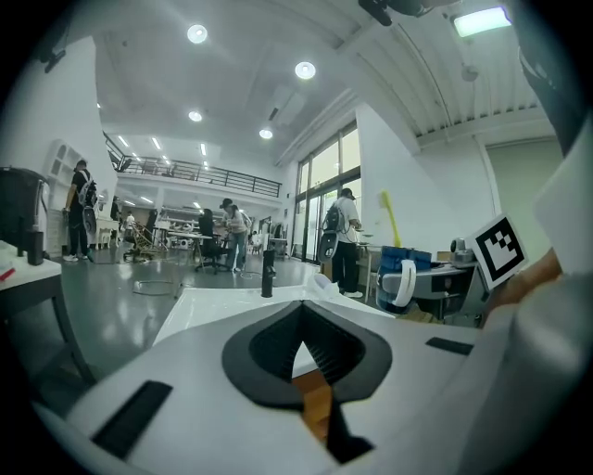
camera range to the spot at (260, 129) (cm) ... 473
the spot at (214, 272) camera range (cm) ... 220
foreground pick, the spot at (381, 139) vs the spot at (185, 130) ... spot at (381, 139)
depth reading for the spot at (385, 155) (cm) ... 235
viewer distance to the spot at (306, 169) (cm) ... 556
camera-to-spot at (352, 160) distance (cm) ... 353
